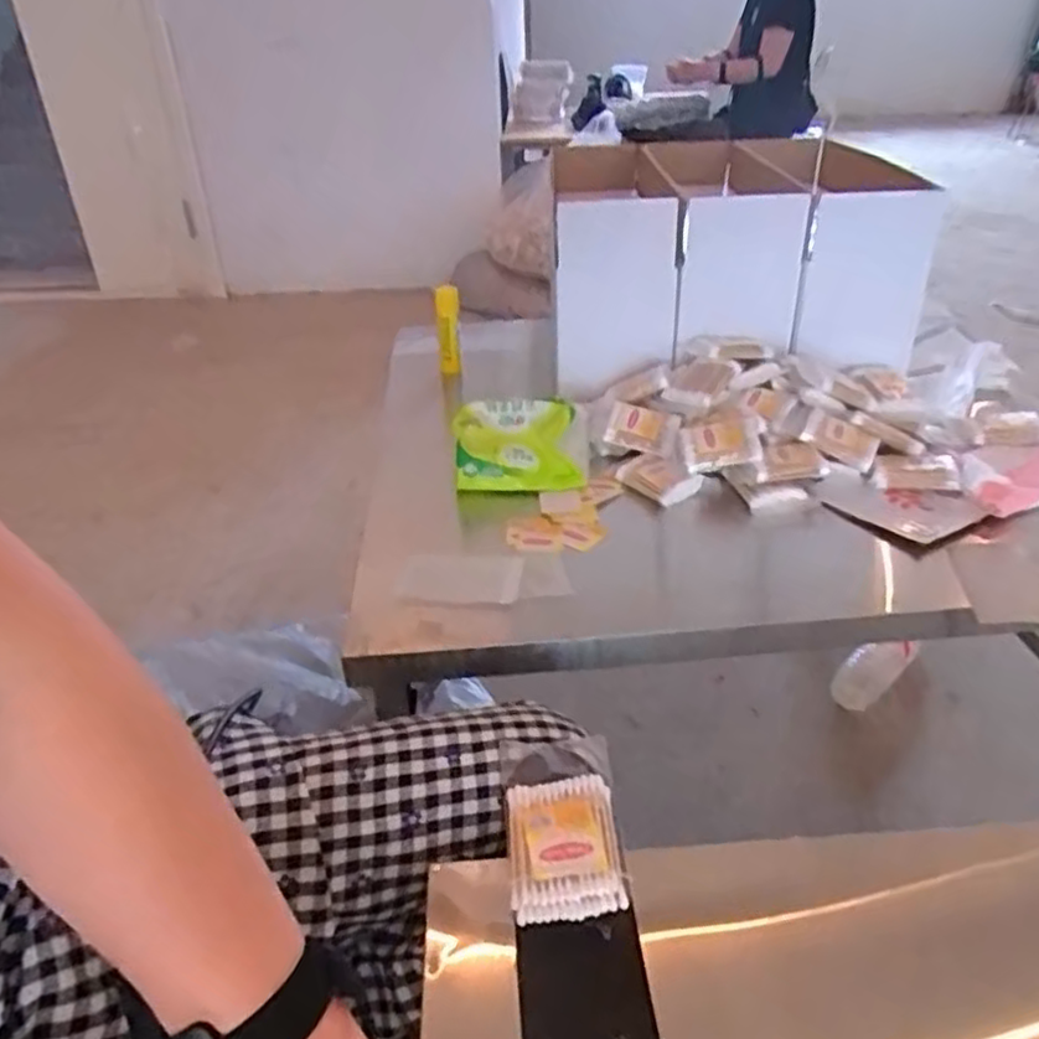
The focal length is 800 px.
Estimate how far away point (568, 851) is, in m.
0.421
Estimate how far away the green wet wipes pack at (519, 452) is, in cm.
81.0
